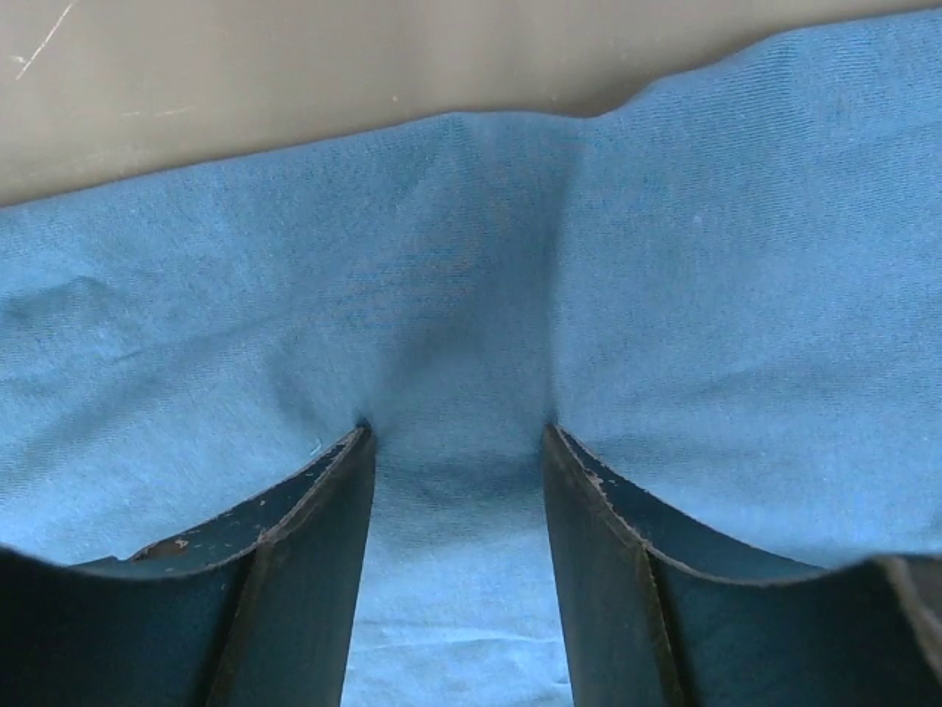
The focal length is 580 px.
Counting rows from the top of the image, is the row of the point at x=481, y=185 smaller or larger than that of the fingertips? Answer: The row number is smaller for the point at x=481, y=185.
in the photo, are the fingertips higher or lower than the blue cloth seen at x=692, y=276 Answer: In the photo, the fingertips appear lower than the blue cloth seen at x=692, y=276.
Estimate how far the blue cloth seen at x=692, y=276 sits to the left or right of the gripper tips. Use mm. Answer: Maybe 56 mm right.
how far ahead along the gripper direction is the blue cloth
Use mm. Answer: Estimated 21 mm.
